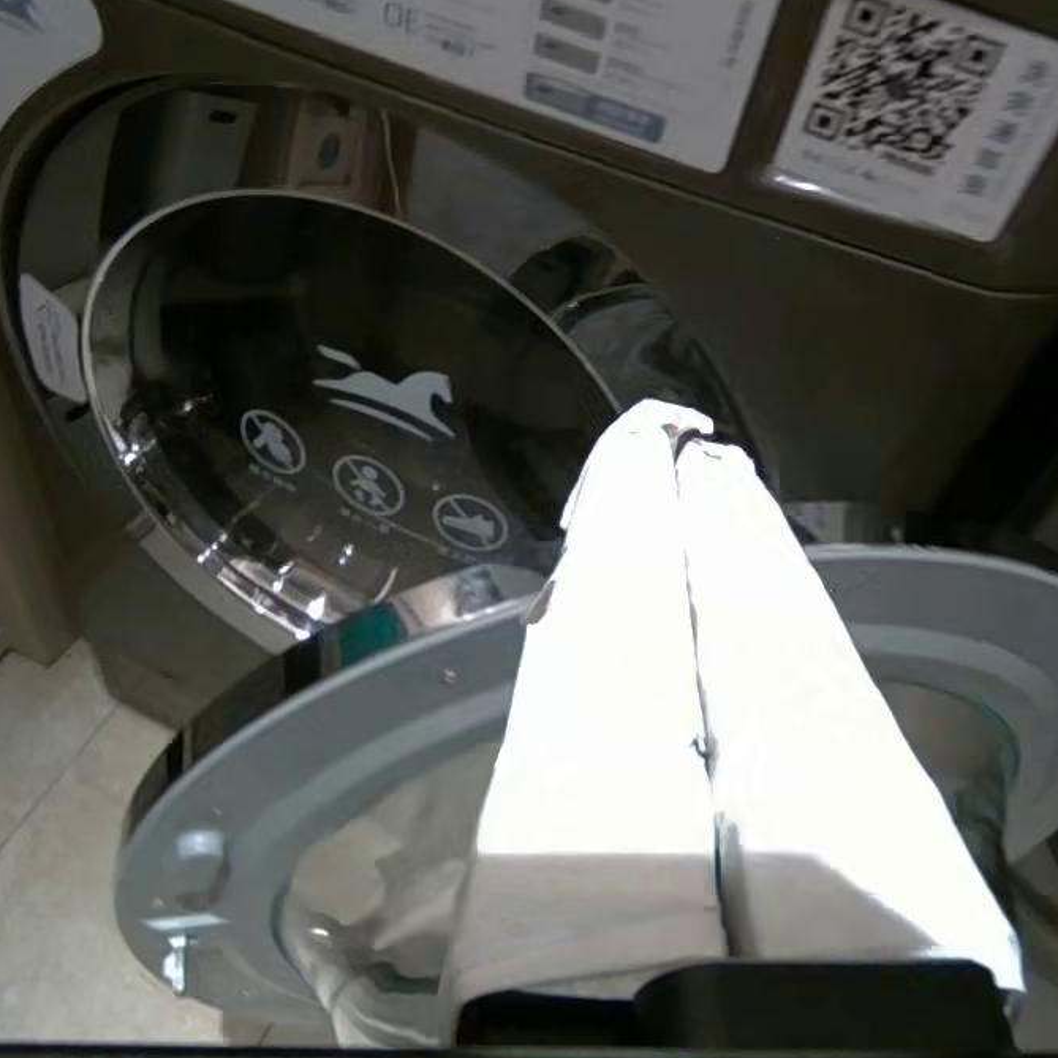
Operator: How wide do my fingers need to spread to hold the QR sticker seen at 938,94?
(A) 6.0cm
(B) 9.7cm
(C) 15.6cm
(D) 3.8cm
Robot: B
